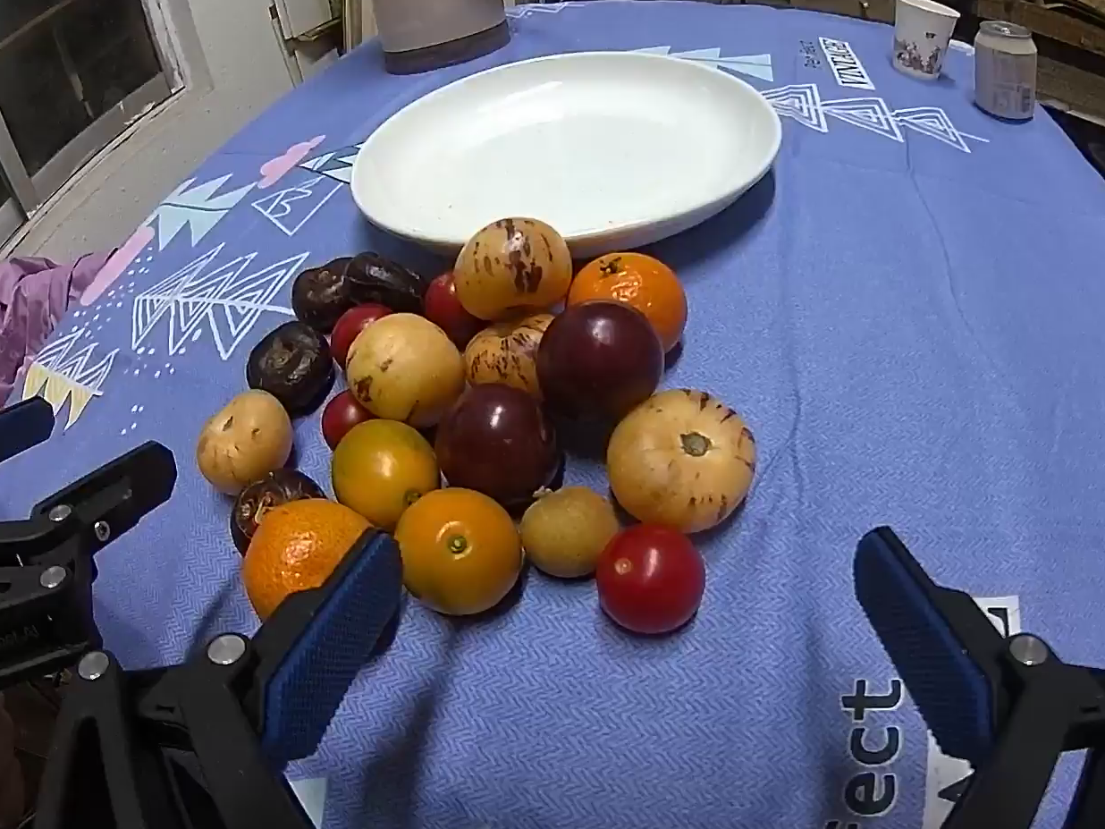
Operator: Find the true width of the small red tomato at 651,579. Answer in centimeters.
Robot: ~3.0 centimeters
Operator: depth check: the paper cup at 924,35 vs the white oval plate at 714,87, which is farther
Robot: the paper cup
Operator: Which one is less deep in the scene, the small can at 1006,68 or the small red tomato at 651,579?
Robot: the small red tomato
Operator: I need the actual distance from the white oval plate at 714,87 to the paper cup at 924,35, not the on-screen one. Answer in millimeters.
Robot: ~288 millimeters
